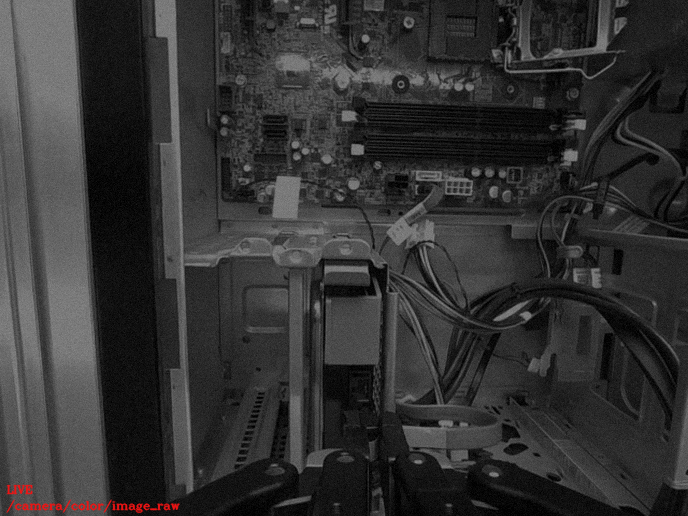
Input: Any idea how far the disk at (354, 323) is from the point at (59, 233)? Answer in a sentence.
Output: The distance is about 102 mm.
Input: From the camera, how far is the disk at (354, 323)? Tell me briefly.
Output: Depth: 160 mm.
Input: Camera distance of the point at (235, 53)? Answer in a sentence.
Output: That's 273 mm.
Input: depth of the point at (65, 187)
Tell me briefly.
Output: Looks like 131 mm.
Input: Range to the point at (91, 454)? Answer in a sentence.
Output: The camera is 145 mm from the point at (91, 454).
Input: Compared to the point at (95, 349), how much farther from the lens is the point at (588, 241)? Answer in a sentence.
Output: Depth difference is 138 mm.
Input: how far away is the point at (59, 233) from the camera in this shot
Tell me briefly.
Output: Approximately 133 mm.
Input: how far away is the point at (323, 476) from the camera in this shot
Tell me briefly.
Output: Estimated at 100 mm.
